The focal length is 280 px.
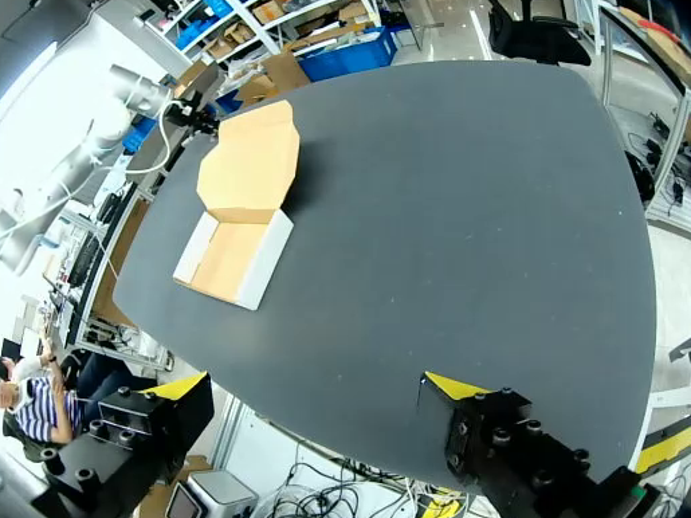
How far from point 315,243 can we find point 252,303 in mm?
118

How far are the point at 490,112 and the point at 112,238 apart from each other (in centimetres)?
162.9

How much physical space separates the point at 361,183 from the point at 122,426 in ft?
1.27

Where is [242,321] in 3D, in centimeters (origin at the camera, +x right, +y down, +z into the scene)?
(-14.5, 8.7, 37.2)

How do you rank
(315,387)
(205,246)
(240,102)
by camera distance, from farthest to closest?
(240,102) > (205,246) > (315,387)

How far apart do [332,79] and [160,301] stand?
0.66 m

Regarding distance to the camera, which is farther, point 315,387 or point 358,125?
point 358,125

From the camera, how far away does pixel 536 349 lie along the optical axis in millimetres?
212

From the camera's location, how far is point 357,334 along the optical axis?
29.6 cm

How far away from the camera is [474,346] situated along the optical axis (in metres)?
0.24

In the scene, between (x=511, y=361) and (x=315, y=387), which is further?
(x=315, y=387)

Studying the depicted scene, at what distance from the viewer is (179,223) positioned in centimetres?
59.9

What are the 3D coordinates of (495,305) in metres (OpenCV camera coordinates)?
(0.150, 0.042, 0.249)

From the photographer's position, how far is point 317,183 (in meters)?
0.43

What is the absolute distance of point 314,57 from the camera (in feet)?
6.69

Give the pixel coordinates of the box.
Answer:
(238, 234)

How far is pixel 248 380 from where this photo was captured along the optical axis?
1.063 feet

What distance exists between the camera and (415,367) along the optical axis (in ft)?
0.84
